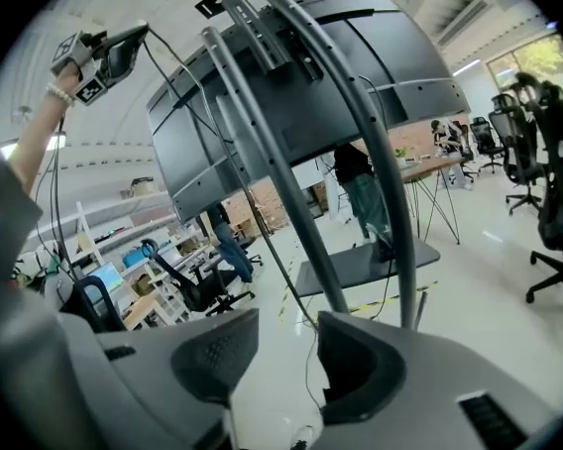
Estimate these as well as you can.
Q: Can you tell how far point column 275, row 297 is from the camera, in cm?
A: Approximately 154 cm.
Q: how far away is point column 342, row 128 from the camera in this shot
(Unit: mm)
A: It's roughly 320 mm from the lens.
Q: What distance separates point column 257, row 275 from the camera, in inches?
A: Roughly 88 in.
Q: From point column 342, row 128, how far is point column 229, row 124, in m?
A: Approximately 0.32 m.
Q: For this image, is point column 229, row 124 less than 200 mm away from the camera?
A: No
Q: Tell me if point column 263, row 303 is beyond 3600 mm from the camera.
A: No
